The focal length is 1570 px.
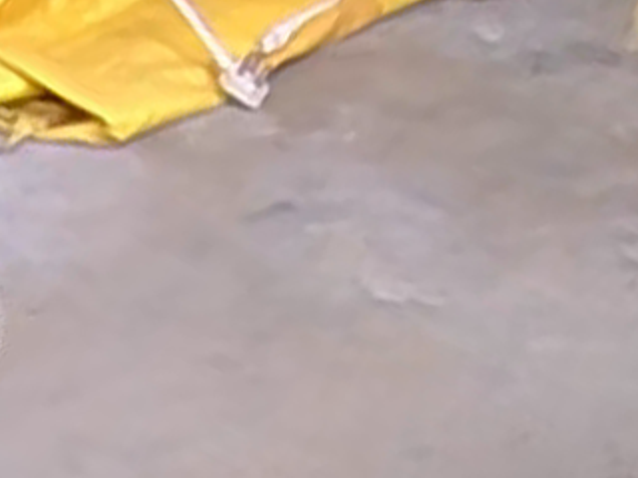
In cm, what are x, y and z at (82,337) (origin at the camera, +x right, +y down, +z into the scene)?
(-13.4, 5.7, 90.1)

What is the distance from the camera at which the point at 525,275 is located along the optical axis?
92.4cm

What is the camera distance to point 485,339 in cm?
86.5

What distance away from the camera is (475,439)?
769 mm

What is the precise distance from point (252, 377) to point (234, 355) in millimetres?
27

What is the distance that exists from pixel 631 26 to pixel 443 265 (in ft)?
1.42

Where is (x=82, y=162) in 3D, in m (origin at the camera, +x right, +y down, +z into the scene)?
(-0.167, -0.054, 1.134)

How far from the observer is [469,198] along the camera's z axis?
1.04 meters

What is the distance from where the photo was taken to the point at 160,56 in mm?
1254

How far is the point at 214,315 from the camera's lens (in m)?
0.91

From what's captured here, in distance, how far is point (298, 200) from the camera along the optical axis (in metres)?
1.05

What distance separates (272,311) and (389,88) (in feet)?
1.26

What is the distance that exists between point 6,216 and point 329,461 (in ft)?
1.22

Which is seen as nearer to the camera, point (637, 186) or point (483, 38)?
point (637, 186)

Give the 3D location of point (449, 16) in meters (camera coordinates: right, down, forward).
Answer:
(0.113, -0.191, 1.371)

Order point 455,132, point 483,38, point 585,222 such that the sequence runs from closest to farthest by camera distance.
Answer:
point 585,222 → point 455,132 → point 483,38

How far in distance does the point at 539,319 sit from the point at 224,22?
51.3cm

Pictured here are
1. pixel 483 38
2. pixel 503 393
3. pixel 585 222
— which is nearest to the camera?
pixel 503 393

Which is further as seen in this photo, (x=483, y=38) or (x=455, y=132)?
(x=483, y=38)

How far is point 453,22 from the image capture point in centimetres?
136.2

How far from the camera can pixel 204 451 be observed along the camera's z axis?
0.78 meters

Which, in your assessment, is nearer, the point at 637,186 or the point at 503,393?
the point at 503,393

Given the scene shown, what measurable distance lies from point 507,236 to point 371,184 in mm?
133
